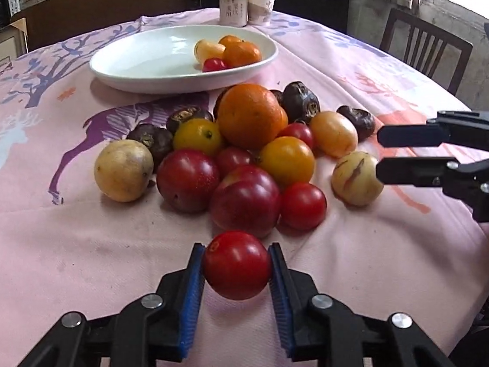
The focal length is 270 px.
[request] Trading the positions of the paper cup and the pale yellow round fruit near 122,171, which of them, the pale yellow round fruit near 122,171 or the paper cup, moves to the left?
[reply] the paper cup
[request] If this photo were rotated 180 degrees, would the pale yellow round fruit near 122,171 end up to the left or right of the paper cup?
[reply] right
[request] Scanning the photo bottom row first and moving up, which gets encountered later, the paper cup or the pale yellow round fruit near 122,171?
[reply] the paper cup
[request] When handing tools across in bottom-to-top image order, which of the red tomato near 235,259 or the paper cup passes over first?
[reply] the red tomato
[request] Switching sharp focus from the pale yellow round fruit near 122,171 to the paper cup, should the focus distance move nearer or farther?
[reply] farther
